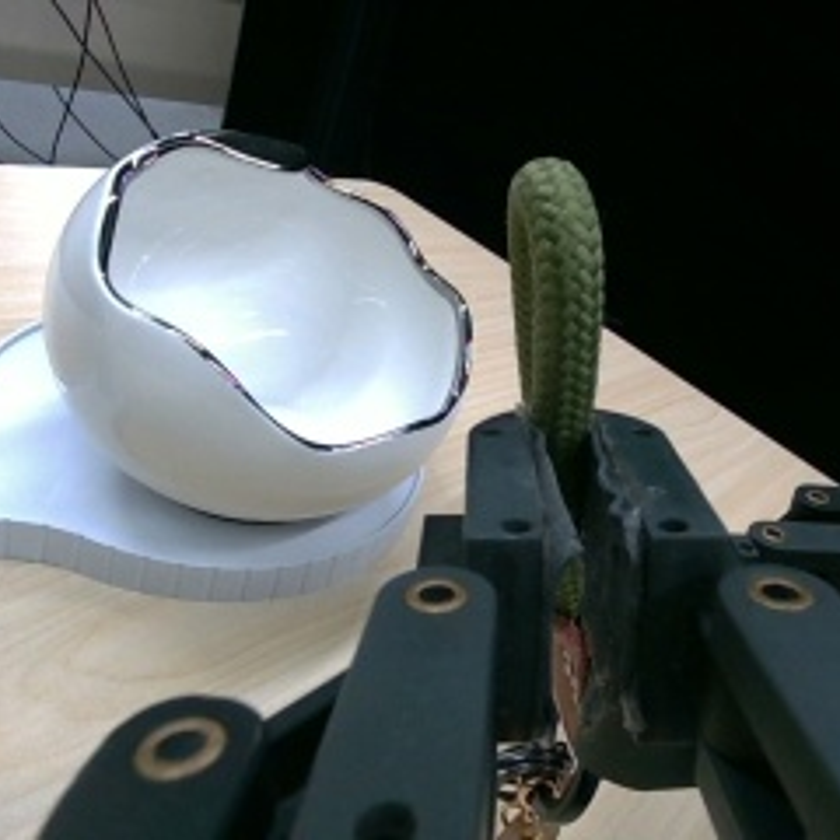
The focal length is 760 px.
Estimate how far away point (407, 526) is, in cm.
30.7
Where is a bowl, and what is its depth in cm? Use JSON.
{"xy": [257, 323], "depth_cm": 29.4}
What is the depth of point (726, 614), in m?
0.067
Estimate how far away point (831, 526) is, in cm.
16.1
